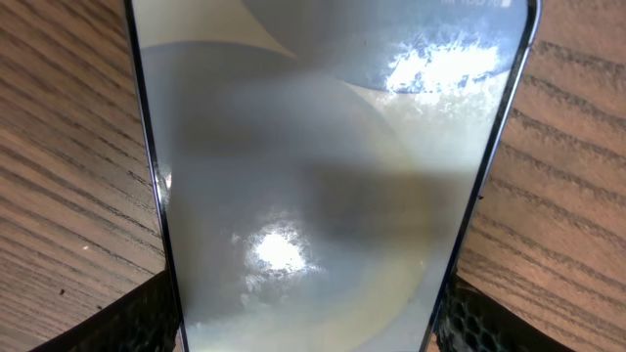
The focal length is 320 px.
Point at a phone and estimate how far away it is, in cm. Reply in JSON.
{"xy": [325, 104], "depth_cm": 6.8}
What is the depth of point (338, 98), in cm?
6.8
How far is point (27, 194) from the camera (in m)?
0.083
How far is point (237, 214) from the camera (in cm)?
7.9
